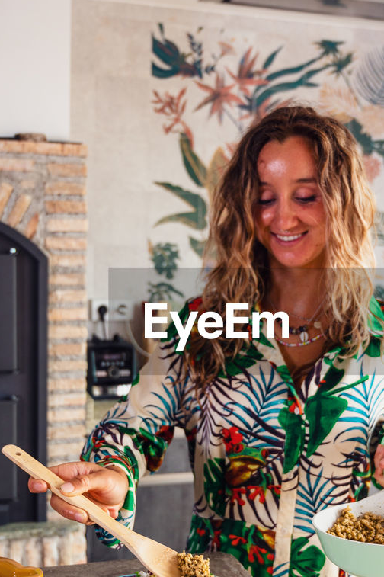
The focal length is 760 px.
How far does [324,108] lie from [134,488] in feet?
7.88

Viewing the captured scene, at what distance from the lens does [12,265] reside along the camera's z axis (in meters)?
2.36

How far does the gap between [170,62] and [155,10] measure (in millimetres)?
204

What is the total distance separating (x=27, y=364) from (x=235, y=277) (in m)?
1.15

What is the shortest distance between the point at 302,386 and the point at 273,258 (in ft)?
0.95

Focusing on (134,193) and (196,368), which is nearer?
(196,368)

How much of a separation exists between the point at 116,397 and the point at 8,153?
3.11 feet

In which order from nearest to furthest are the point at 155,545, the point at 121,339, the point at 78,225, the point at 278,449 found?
the point at 155,545 → the point at 278,449 → the point at 78,225 → the point at 121,339

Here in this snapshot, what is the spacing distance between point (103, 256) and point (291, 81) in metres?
1.09

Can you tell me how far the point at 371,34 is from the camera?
3.32m

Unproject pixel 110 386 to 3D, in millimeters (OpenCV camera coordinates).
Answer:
(-298, 355, 2743)

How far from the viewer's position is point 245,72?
3179 mm

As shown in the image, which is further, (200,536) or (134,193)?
(134,193)

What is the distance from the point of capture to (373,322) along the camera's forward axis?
1.44 meters

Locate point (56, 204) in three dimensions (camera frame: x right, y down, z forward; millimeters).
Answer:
(-425, -263, 2403)

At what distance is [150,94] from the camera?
3.06 metres

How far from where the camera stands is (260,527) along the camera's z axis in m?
1.37

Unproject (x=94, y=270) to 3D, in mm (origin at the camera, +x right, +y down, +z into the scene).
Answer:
(-388, -72, 3035)

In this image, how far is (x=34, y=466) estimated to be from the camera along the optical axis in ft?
2.90

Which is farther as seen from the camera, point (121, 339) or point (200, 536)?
point (121, 339)

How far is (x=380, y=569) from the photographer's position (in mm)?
900

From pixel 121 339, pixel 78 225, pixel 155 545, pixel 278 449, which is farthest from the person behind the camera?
pixel 121 339

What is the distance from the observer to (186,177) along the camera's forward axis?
313 cm
